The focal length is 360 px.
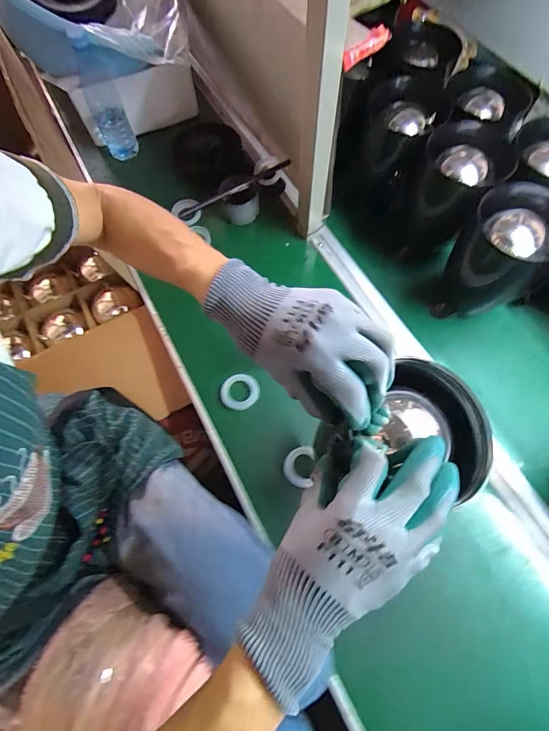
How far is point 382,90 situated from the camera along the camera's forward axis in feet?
1.980

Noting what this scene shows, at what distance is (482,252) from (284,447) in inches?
16.96

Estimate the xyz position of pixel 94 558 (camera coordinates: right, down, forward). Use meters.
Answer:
(-0.226, 0.242, 0.449)

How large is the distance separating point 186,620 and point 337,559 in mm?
284

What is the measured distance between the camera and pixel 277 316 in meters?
0.272

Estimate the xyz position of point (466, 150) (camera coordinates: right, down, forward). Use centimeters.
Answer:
(29.3, -32.9, 54.6)

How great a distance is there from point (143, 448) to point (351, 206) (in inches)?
22.67

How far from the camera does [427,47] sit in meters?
0.629

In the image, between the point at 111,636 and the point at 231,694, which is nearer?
the point at 231,694

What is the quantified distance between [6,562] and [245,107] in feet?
2.958

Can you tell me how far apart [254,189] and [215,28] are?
0.317m

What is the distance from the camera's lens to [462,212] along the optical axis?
1.931 feet

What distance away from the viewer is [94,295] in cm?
73.9

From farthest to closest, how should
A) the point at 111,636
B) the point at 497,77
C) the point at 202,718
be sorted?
the point at 497,77
the point at 111,636
the point at 202,718

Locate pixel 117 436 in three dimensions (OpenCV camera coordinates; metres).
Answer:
(-0.219, 0.099, 0.499)

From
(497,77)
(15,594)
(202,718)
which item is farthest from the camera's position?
(497,77)

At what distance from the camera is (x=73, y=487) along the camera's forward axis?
0.414m

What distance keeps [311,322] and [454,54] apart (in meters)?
0.718

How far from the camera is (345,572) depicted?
0.753 feet

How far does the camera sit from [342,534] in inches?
9.08

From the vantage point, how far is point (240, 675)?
0.734 ft

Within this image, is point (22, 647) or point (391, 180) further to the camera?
point (391, 180)

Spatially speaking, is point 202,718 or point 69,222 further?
point 69,222
